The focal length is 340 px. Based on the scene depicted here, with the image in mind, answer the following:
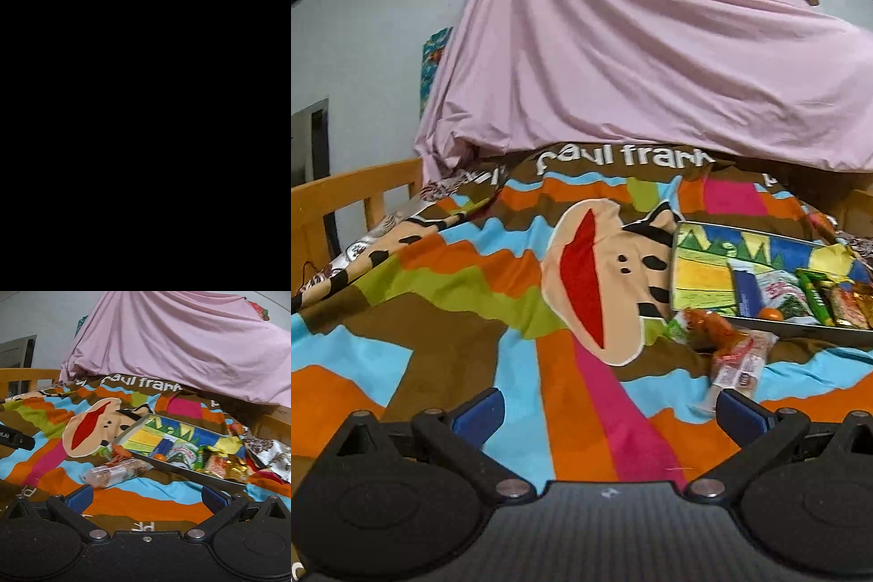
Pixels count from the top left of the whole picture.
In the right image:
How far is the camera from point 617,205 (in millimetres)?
548

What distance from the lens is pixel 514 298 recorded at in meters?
0.381

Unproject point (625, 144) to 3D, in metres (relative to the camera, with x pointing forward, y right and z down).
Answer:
(0.704, 0.093, -0.336)

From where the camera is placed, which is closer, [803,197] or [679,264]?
[679,264]

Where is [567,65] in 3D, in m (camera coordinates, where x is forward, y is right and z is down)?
(0.751, -0.052, -0.614)

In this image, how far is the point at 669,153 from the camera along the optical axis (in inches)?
26.42

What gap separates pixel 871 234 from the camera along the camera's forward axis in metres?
0.594

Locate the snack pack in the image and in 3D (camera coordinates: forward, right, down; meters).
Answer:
[740,369], at (0.276, 0.146, 0.072)

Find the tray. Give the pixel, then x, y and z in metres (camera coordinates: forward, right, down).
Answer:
[832,334], at (0.331, 0.317, 0.051)

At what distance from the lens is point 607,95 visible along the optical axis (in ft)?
2.431

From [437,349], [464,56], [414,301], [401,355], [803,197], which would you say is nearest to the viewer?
[401,355]

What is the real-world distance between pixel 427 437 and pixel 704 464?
8.01 inches

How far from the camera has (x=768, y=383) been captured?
0.955 ft

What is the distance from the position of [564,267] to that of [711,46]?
698 millimetres

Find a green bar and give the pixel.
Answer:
(815, 293)

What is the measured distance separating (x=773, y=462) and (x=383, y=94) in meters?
1.411

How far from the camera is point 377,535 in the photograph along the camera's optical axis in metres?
0.038

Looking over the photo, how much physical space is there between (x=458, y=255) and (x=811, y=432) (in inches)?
16.09

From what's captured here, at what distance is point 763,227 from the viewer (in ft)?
1.896

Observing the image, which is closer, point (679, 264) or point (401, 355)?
point (401, 355)
